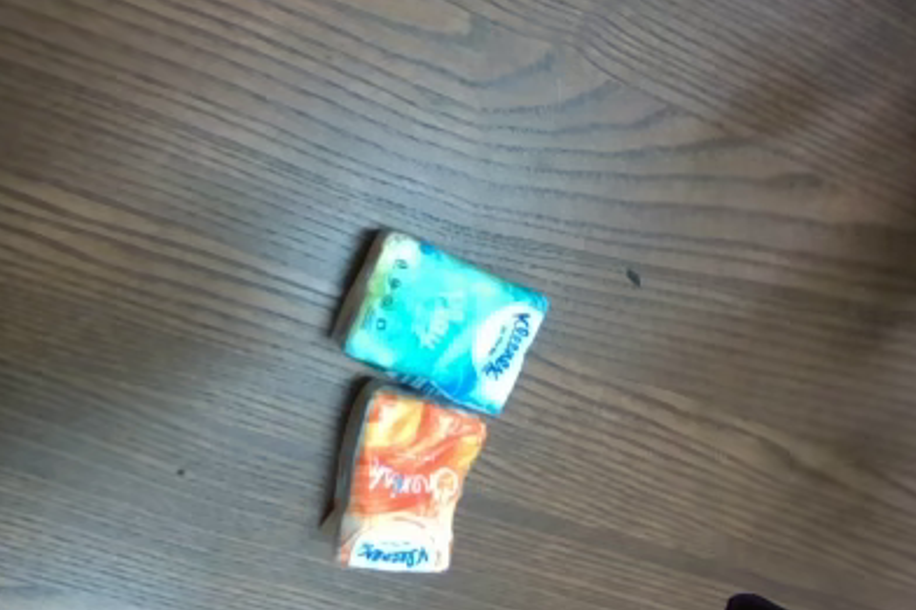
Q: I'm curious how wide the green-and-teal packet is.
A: approximately 2.1 in
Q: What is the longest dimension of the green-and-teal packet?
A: approximately 3.0 in
